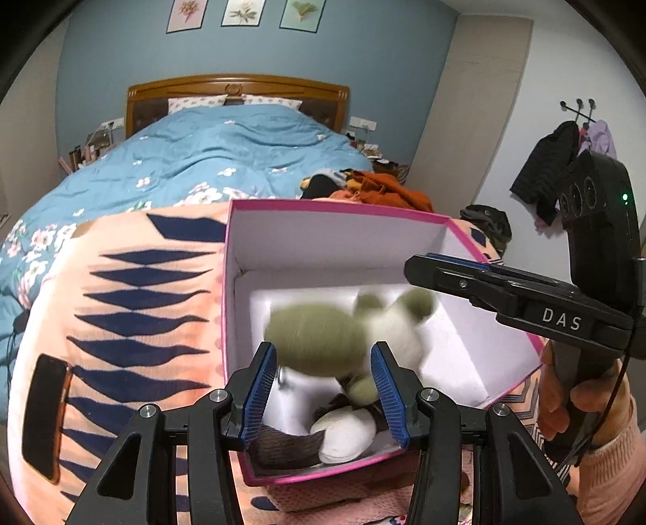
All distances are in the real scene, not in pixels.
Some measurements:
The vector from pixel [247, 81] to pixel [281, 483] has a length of 2038 millimeters.
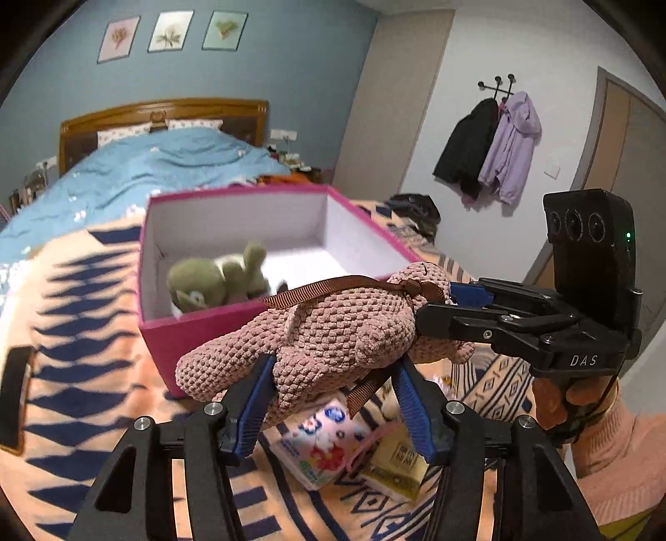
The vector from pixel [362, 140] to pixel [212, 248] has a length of 2168 millimeters.
